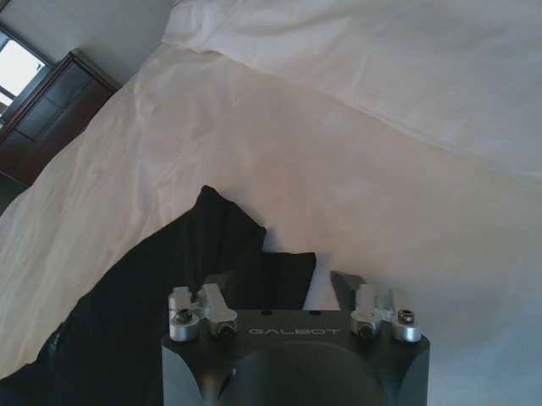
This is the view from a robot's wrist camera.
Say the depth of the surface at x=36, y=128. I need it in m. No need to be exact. 2.58 metres
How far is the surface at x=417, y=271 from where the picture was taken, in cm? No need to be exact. 18 centimetres
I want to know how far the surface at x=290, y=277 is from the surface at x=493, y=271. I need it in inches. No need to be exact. 5 inches
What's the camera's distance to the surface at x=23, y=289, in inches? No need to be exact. 24 inches
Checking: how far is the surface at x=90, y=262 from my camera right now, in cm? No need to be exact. 50 centimetres
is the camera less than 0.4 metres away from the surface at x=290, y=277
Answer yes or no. Yes
